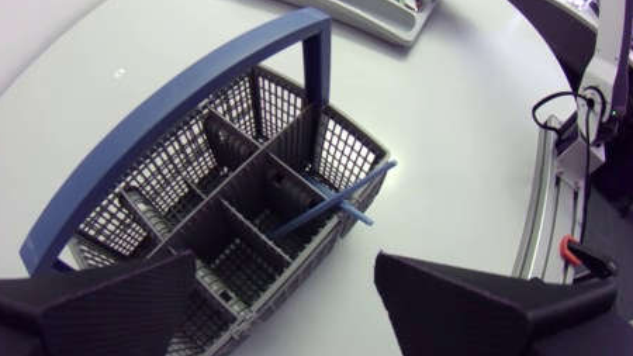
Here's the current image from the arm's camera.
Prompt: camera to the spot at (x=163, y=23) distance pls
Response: Around 47.0 centimeters.

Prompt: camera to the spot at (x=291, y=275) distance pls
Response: Around 19.5 centimeters.

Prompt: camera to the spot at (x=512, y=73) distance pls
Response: Around 48.5 centimeters.

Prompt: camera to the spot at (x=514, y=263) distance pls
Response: Around 32.7 centimeters.

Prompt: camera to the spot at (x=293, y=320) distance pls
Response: Around 28.5 centimeters.

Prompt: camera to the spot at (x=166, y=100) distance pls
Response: Around 12.0 centimeters.

